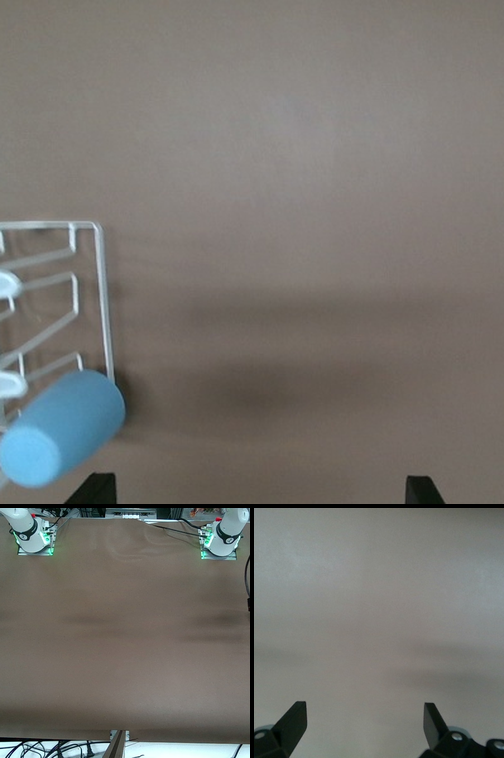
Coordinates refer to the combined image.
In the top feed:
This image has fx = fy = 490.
### Quick one: lateral offset from the jaws to the cup near (61, 430), in millimeters? Format: JSON Positive means right.
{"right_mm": -191}

### How far ahead of the fingertips, along the approach axis, is the cup near (61, 430), in millimeters? Format: JSON
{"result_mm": 248}

